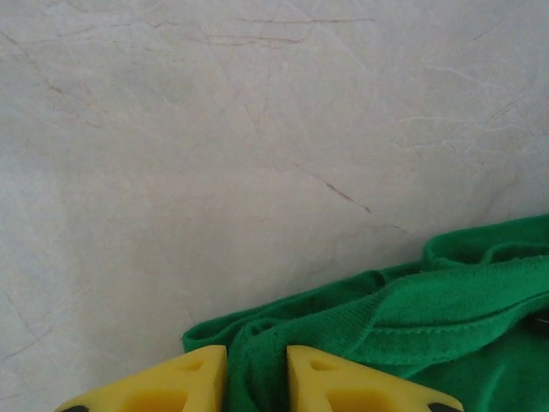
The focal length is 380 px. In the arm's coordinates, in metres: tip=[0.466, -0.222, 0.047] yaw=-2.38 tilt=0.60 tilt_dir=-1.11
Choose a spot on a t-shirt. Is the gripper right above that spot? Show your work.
T-shirt: pixel (444, 321)
Going straight down, the gripper lands at: (256, 366)
Gap right in the picture ≈ 0.046 m
Gap up in the picture ≈ 0.010 m
Picture right, in the arm's axes = (cos(yaw), sin(yaw)) = (cos(-2.38), sin(-2.38)) = (-0.724, -0.690)
Picture up, in the arm's axes = (-sin(yaw), cos(yaw)) = (0.690, -0.724)
Move = gap right * picture right + gap up * picture up = 0.046 * (-0.724, -0.690) + 0.010 * (0.690, -0.724) = (-0.026, -0.039) m
Target = tip + move = (0.466, -0.222) + (-0.026, -0.039) = (0.440, -0.261) m
Length of the move = sqrt((-0.026)^2 + (-0.039)^2) = 0.047 m
Lined up (within 0.02 m)? 0.047 >= 0.02, so no
